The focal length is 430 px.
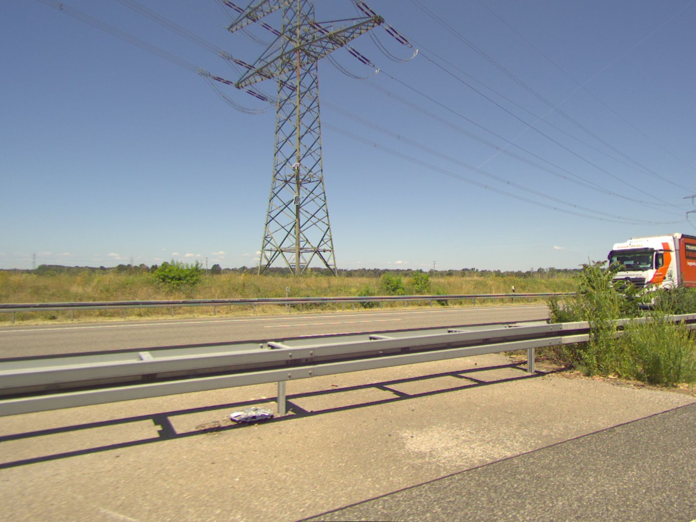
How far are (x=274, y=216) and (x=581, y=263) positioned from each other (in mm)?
41138

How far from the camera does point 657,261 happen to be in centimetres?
2323

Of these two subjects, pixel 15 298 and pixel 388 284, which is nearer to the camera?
pixel 15 298

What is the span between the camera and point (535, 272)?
42330mm

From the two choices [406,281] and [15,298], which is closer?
[15,298]

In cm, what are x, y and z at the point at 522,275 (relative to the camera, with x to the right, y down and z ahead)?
(1699, 131, 4126)

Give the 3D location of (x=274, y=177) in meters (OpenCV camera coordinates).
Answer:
(-7.83, -8.65, 46.30)

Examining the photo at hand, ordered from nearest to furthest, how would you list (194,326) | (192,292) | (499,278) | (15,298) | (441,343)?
(441,343), (194,326), (15,298), (192,292), (499,278)

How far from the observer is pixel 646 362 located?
5.92m

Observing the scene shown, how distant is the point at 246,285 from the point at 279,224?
22.4m

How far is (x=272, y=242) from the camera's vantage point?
47.3 meters

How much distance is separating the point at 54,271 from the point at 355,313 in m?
17.7

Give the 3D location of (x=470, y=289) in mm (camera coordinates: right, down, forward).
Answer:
(9729, 2204, 33758)

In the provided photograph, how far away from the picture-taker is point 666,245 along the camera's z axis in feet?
76.8

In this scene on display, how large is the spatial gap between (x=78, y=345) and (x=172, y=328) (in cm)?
384

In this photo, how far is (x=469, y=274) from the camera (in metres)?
37.4

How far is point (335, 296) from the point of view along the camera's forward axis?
81.2 feet

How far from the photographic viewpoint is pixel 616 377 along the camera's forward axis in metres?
5.82

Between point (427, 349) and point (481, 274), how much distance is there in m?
35.0

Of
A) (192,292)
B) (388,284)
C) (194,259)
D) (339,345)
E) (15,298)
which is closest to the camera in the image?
(339,345)

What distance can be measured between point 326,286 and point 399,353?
23926 millimetres

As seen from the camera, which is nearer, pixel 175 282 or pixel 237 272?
pixel 175 282

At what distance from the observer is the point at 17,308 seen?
764 inches
